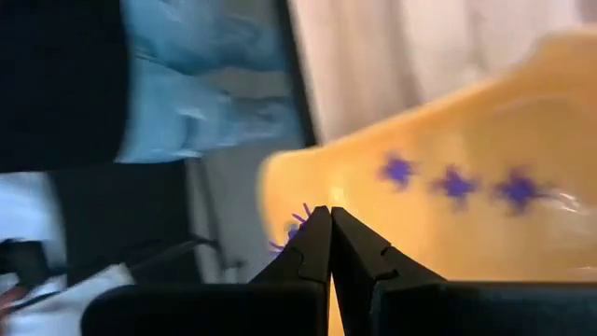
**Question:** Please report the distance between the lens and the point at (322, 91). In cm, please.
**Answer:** 27.0 cm.

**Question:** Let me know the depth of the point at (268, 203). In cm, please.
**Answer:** 22.2 cm.

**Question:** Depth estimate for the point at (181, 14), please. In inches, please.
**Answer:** 24.4 in.

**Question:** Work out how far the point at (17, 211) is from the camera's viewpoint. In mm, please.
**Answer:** 1259 mm.

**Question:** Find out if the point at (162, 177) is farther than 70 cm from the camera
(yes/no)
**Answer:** Yes.

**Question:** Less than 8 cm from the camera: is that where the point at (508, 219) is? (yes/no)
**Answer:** No.

